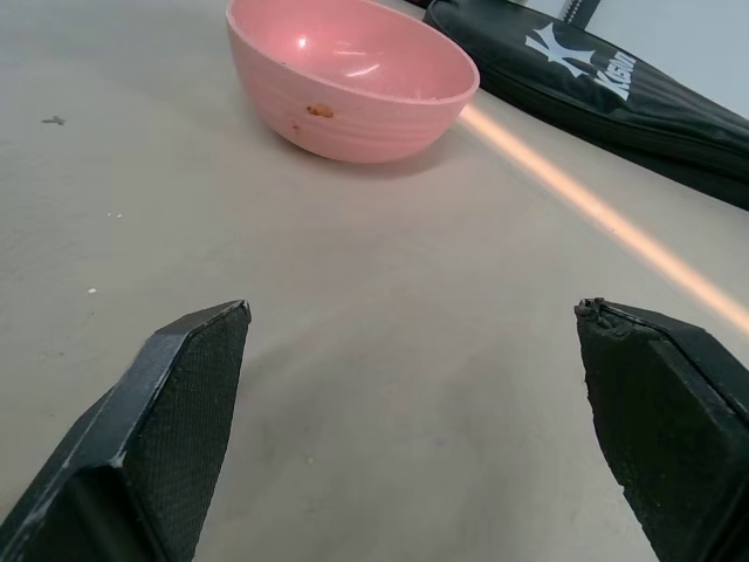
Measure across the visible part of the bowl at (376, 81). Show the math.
Physical size: about 12.8 cm
Opposite edges: (241, 81), (478, 81)
Apparent size = 478 - 241 = 237 px
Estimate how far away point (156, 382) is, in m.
0.065
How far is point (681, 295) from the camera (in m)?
0.264
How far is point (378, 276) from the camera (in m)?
0.200
